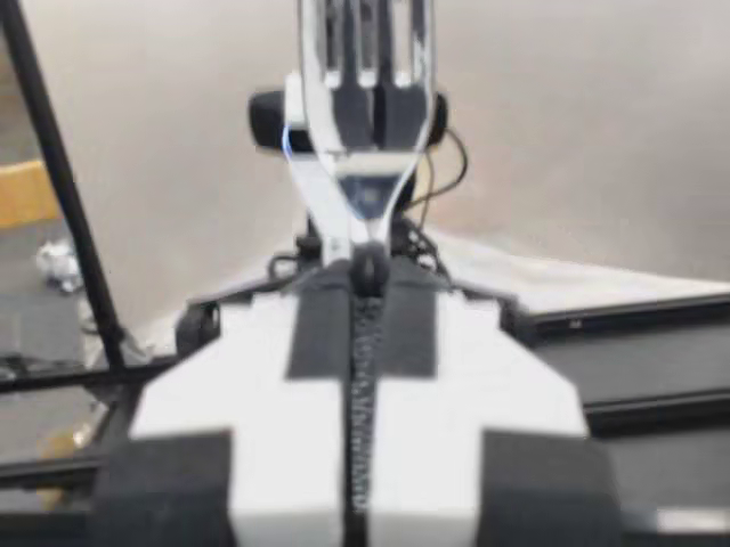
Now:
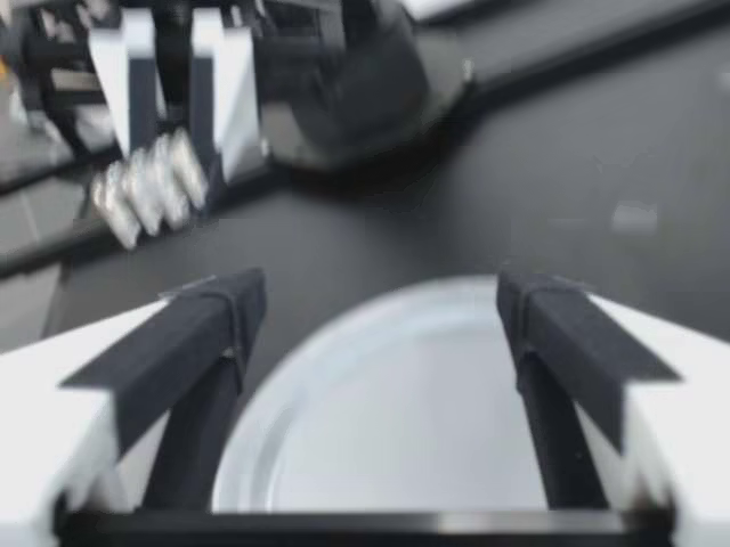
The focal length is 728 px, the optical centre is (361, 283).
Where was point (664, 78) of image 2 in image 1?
[686, 469]
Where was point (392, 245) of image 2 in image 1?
out of view
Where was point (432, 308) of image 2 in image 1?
out of view
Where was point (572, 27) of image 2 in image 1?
[602, 387]
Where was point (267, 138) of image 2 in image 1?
hidden
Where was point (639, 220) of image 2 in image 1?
out of view
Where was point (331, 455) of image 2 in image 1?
out of view
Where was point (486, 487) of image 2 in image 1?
out of view
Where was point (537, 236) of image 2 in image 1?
out of view
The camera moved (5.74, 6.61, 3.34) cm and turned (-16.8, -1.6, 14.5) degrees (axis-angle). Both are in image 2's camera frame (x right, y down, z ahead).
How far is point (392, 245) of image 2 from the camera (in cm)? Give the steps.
In image 1: out of view, so can't triangulate
Depth ~ 54.0 cm
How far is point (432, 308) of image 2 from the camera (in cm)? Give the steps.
In image 1: out of view, so can't triangulate
Depth ~ 46.9 cm
